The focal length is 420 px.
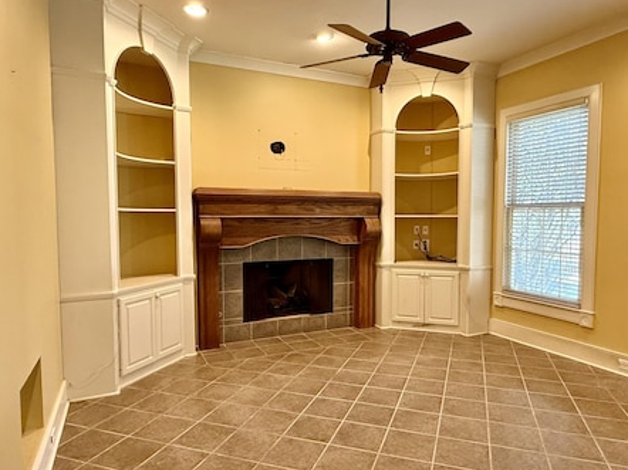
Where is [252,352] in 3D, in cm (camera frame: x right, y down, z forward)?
(-59, 115, 405)

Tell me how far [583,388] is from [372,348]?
1810 millimetres

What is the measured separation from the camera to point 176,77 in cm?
386

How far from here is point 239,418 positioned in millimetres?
2749

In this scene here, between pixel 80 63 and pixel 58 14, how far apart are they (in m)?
0.33

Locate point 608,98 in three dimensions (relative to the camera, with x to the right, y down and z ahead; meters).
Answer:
(2.51, -1.16, 3.47)

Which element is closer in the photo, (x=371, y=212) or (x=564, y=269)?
(x=564, y=269)

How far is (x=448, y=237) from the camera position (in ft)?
16.5

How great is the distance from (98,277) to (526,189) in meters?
4.01

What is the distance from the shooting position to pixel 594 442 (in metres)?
2.38

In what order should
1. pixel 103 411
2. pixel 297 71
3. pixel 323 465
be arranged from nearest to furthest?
pixel 323 465 → pixel 103 411 → pixel 297 71

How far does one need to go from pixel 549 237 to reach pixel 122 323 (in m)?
3.91

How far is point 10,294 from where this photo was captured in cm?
173

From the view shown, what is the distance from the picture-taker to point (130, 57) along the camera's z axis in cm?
377

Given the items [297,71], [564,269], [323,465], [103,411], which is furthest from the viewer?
[297,71]

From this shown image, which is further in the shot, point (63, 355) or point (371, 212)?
point (371, 212)

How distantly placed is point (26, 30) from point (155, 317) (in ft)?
7.24

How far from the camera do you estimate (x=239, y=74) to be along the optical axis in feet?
14.5

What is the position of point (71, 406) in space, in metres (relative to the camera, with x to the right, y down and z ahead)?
(-1.67, 1.20, 2.94)

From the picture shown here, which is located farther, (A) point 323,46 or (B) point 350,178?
(B) point 350,178

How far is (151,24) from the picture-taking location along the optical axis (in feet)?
11.5

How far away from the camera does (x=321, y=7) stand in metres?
3.30

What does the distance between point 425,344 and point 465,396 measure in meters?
1.25
